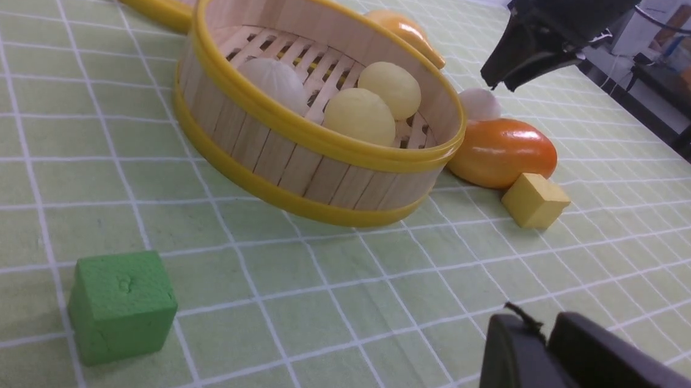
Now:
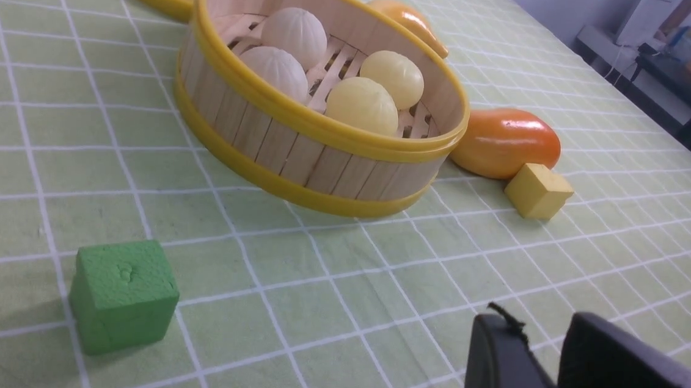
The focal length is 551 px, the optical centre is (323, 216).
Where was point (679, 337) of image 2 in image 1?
[676, 345]
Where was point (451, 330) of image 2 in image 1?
[449, 340]
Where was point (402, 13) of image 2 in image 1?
[399, 24]
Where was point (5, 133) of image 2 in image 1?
[5, 144]
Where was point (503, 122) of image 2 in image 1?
[499, 132]
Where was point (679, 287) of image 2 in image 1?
[676, 296]
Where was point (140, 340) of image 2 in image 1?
[139, 350]
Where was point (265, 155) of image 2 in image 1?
[263, 166]
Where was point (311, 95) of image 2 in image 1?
[309, 106]
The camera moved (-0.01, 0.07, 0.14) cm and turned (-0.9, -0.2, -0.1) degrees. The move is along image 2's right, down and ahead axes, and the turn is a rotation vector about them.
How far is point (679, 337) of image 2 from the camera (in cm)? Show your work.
Same point in image 1: (676, 345)
Lens distortion: small
Without the rotation = (676, 345) rotated by (0.9, 0.2, 0.1) degrees = (677, 337)
Shift in x = 677 - 679 = -2 px, too small to triangulate
Depth by eye: about 43.7 cm
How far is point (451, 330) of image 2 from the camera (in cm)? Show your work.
Same point in image 1: (449, 340)
Lens distortion: small
Without the rotation = (449, 340) rotated by (0.9, 0.2, 0.1) degrees = (450, 331)
Shift in x = 450 - 451 = -1 px, too small to triangulate
Depth by eye: about 34.1 cm
